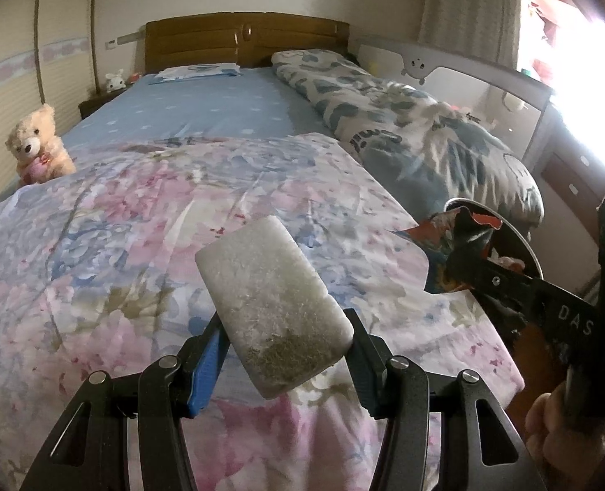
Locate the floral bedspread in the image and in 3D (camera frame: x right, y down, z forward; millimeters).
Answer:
[131, 235], at (-189, -12, 237)

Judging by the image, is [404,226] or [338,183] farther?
[338,183]

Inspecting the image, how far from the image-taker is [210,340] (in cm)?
8.6

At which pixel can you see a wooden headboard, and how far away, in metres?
[246,42], 1.589 metres

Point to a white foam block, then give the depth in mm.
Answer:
[273, 305], 101 mm

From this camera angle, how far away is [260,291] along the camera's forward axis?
0.104 meters

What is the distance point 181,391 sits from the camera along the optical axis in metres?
0.061

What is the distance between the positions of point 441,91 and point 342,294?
1332 mm

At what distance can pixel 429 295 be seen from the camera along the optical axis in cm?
22.4

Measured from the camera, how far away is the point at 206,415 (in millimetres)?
131

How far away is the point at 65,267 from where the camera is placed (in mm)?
189

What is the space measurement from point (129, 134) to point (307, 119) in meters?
0.614

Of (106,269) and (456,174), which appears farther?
(456,174)

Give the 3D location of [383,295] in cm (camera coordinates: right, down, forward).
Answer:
(7.4, 4.5, 22.0)

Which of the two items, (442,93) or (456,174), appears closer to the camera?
(456,174)

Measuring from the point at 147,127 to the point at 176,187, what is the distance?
60.8cm

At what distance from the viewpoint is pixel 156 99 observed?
3.147 ft

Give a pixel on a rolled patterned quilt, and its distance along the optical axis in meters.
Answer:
(398, 132), 0.484 meters

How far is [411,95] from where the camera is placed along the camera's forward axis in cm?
82.2

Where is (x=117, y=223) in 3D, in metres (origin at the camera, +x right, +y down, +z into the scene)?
(-0.221, -0.028, 0.247)

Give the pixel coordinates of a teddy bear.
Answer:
(38,144)

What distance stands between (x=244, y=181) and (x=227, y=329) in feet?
0.862
